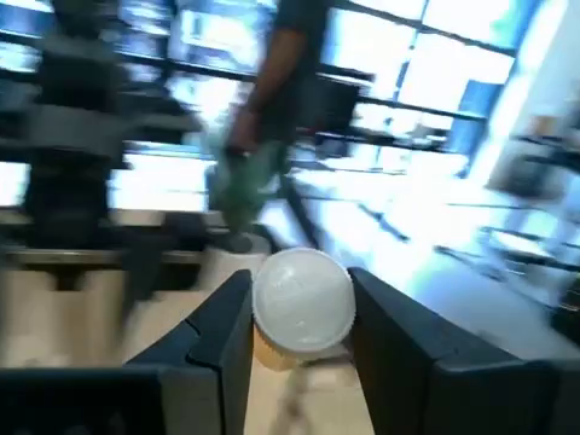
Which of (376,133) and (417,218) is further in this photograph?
(417,218)

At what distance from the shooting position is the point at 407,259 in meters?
2.968

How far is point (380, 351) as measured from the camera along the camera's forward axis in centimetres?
7.9

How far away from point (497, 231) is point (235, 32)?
112.78 inches

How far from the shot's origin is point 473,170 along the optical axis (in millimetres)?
4059

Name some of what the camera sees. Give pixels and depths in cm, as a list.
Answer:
- orange bottle (302,307): 9.4 cm

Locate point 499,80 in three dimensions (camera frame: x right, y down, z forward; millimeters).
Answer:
(1960, -1289, 3785)

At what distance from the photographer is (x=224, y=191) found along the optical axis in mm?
589

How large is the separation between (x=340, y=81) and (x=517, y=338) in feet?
6.081

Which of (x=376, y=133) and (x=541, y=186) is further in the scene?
(x=541, y=186)

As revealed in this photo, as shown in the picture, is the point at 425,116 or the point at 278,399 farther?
the point at 425,116

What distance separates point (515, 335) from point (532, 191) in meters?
1.799

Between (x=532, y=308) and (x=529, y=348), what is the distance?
0.533 m

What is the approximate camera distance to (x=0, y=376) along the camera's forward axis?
34 millimetres

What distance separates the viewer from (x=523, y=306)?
2708 millimetres

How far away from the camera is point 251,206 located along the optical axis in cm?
59.1

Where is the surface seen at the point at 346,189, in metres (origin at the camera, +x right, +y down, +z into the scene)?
(0.549, -0.282, 3.939)

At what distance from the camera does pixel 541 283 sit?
3.128 meters
